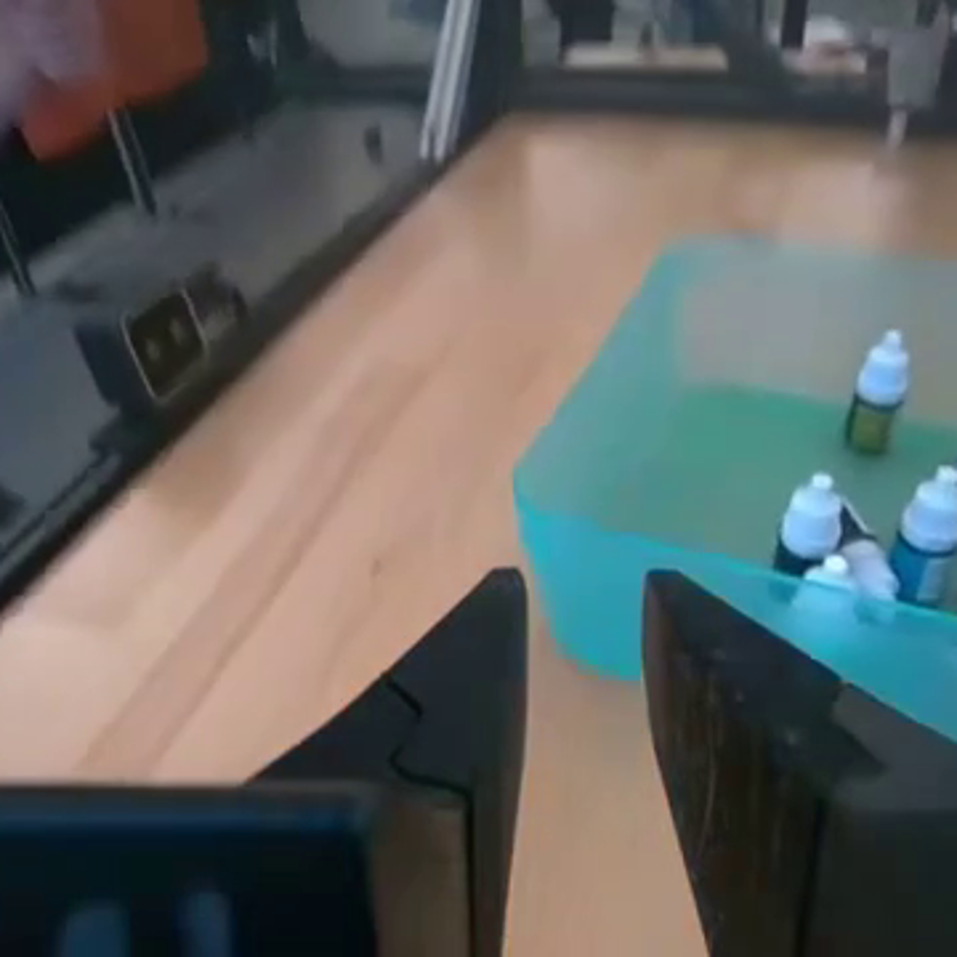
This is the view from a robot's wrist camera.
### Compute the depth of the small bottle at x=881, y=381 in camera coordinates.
31.2 cm

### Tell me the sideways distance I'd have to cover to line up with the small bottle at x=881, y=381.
right 12.4 cm

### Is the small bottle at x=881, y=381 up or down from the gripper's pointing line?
down

